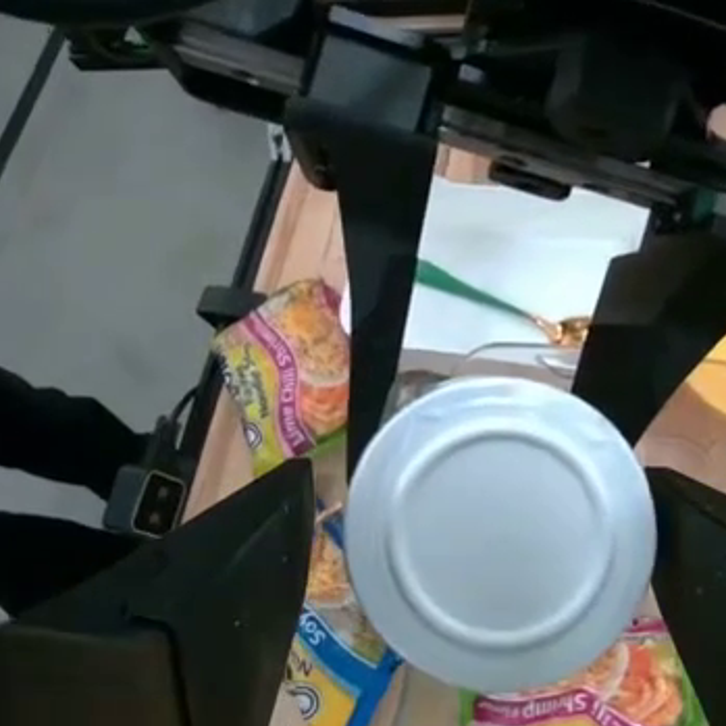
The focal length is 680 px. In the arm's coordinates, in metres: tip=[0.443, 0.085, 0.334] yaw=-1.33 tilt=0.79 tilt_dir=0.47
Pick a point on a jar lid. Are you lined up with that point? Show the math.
Jar lid: pixel (502, 533)
Where the gripper would land if lowered vertically: (482, 491)
Gap right in the picture ~ 0.005 m
Gap up in the picture ~ -0.009 m
Picture right, in the arm's axes = (cos(yaw), sin(yaw)) = (cos(-1.33), sin(-1.33)) = (0.238, -0.971)
Picture up, in the arm's axes = (-sin(yaw), cos(yaw)) = (0.971, 0.238)
Move = gap right * picture right + gap up * picture up = 0.005 * (0.238, -0.971) + (-0.009) * (0.971, 0.238) = (-0.008, -0.007) m
Target = tip + move = (0.443, 0.085) + (-0.008, -0.007) = (0.435, 0.078) m
Distance to move = sqrt((-0.008)**2 + (-0.007)**2) = 0.011 m
Lined up (within 0.02 m)? 0.011 < 0.02, so yes
